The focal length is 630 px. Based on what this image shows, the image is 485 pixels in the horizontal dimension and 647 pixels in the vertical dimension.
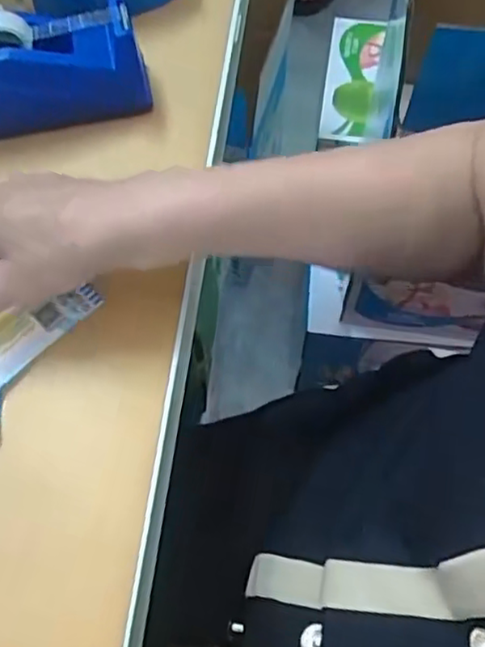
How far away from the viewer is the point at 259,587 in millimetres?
411

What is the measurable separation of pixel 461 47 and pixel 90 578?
420mm

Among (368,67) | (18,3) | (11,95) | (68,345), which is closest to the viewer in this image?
(68,345)

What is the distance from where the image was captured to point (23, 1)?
0.515 metres

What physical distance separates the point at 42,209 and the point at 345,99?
81.7cm

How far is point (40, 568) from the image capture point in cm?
33.7

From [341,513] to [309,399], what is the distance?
0.163m

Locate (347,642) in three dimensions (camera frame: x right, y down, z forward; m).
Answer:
(0.050, 0.153, 0.313)

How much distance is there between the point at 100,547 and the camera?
34.2 centimetres

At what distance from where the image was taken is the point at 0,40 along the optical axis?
417 mm

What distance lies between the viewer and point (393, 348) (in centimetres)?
86.3

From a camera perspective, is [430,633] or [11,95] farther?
[11,95]

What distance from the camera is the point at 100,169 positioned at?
1.601 ft

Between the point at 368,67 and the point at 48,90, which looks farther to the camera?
the point at 368,67

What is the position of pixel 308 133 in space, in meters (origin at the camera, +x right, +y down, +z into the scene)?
(0.134, -0.388, 1.290)

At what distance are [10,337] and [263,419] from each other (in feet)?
0.744

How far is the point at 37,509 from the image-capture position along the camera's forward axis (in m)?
0.349

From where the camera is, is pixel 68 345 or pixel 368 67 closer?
pixel 68 345

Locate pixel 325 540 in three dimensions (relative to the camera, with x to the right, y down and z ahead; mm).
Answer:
(48, 126, 376)

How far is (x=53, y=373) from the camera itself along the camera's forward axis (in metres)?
0.376

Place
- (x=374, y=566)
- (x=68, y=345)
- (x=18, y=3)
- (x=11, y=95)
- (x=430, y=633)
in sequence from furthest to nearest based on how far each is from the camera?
(x=18, y=3) → (x=11, y=95) → (x=68, y=345) → (x=374, y=566) → (x=430, y=633)

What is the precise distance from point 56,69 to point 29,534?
305 millimetres

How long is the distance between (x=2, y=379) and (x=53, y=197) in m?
0.112
